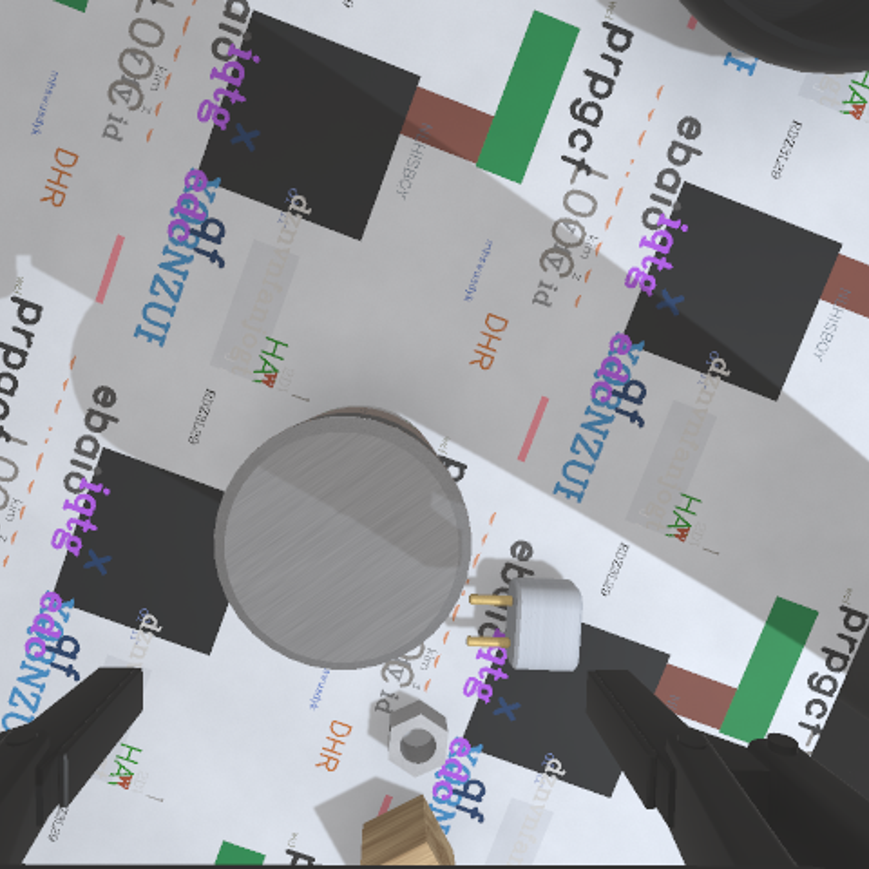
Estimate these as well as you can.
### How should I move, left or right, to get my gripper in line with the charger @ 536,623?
right

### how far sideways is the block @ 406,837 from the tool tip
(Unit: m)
0.013 m right

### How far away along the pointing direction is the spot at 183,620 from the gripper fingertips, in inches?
6.0 in

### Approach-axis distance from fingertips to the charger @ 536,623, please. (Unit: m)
0.128 m

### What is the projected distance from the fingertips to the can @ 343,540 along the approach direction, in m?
0.041 m

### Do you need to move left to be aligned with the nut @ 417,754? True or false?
false

